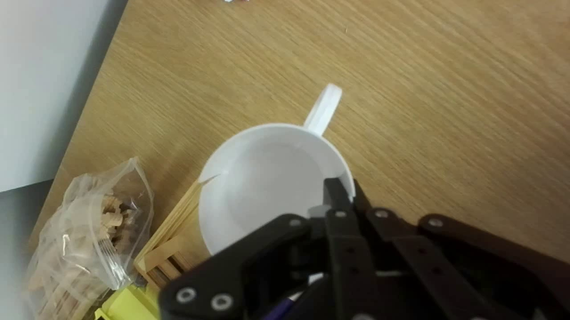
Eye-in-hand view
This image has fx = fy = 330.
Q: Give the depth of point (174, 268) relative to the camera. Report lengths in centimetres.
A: About 39.5 centimetres
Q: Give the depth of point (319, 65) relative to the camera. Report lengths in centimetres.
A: About 29.6 centimetres
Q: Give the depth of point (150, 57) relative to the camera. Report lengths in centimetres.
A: About 35.8 centimetres
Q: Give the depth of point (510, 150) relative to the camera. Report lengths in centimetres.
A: About 25.7 centimetres
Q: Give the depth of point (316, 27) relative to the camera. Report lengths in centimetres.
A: About 29.0 centimetres
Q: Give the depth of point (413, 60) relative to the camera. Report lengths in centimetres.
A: About 26.9 centimetres
